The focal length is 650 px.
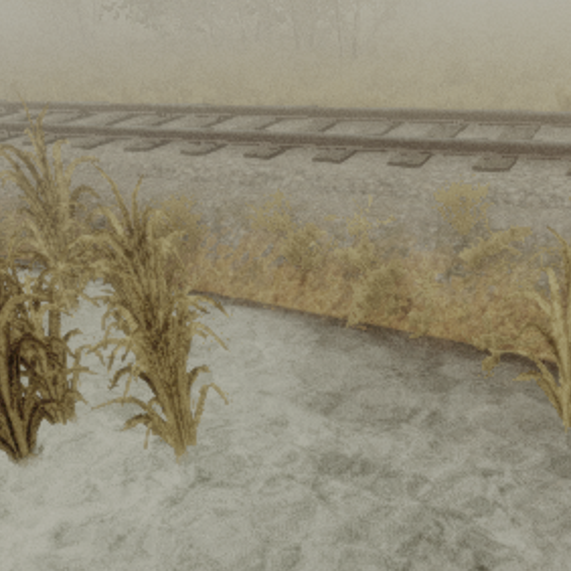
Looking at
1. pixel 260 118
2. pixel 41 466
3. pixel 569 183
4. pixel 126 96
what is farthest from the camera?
pixel 126 96

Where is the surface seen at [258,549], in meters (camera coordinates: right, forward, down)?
(-0.13, 3.85, 1.48)

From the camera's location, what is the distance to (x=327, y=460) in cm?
436

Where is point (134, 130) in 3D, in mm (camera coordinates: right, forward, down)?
(-2123, 9583, -2274)

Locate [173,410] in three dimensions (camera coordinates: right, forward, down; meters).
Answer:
(-0.68, 4.32, 0.77)

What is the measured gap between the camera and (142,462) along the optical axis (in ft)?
15.3

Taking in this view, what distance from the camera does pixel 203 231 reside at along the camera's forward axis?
276 inches

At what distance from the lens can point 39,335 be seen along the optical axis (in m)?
4.57

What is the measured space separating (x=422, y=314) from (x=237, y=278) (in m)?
2.06

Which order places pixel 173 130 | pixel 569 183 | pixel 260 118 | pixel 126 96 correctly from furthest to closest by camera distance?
pixel 126 96 > pixel 260 118 > pixel 173 130 > pixel 569 183

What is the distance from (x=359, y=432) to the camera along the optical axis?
4556 mm

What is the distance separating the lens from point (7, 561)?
4110 millimetres

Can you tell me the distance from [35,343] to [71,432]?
3.51ft

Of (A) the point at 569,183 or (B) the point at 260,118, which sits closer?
(A) the point at 569,183

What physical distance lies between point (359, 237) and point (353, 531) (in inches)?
118

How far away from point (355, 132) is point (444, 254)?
3.54 meters

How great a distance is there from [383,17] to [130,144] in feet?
38.7

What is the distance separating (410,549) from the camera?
366 cm

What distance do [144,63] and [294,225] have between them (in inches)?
689

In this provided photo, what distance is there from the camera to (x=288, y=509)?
4.06 m

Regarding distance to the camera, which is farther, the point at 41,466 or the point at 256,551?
the point at 41,466

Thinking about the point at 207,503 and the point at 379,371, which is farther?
the point at 379,371

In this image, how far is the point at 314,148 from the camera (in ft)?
27.4
